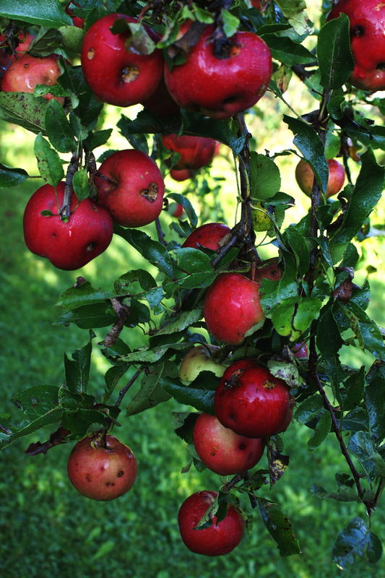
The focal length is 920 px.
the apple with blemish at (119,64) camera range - 65 cm
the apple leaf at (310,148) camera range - 73 cm
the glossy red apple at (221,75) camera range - 62 cm
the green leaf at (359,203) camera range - 71 cm
